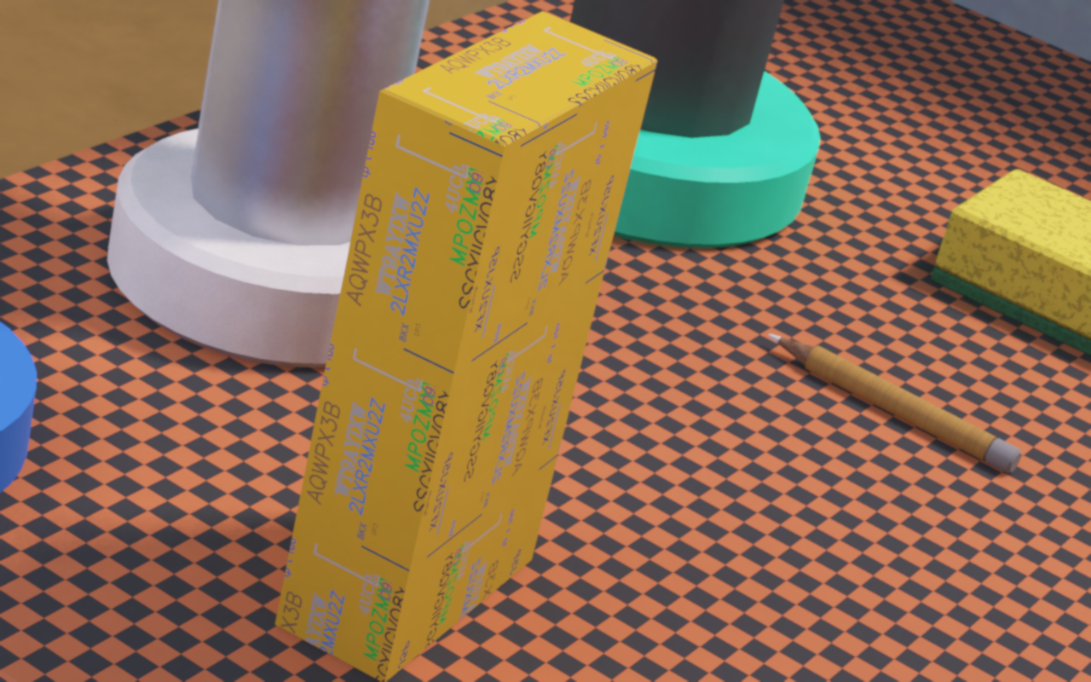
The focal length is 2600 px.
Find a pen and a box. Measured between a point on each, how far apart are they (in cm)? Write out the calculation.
Pen: at (904, 405), depth ≈ 91.5 cm
Box: at (459, 335), depth ≈ 67.1 cm
Offset in the image plane ≈ 15.1 cm
Depth offset = 91.5 - 67.1 = 24.4 cm
Total distance = √(offset in the image plane² + depth offset²) = √(15.1² + 24.4²) = 28.7 cm
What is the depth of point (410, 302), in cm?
67.5
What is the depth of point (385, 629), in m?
0.718
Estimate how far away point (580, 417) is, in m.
0.875
